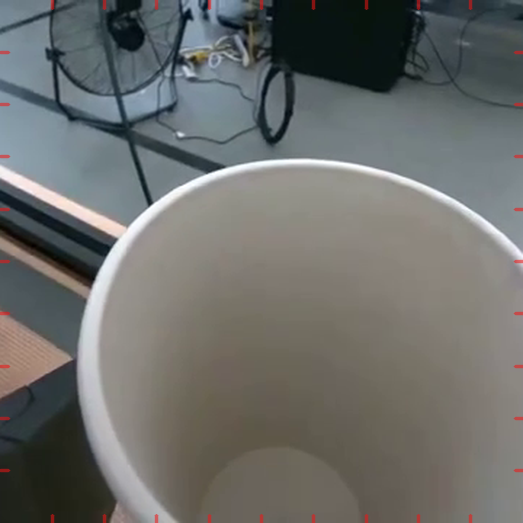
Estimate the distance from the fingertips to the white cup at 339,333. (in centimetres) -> 2.2cm.
